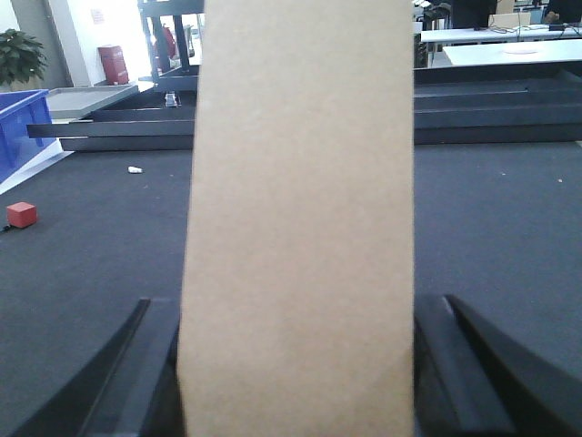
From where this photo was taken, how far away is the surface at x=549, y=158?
917 mm.

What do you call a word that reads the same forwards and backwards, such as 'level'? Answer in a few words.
It's a palindrome

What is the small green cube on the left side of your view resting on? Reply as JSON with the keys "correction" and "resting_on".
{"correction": "the small cube on the left is red, not green", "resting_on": "dark flat surface"}

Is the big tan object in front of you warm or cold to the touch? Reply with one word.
Unknown

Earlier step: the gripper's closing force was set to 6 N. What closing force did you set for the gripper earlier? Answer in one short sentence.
I set the closing force to 6 N.

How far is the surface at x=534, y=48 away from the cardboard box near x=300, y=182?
2329 mm.

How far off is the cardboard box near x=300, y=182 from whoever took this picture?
91 mm.

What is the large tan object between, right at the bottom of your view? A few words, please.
Two dark gripper fingers

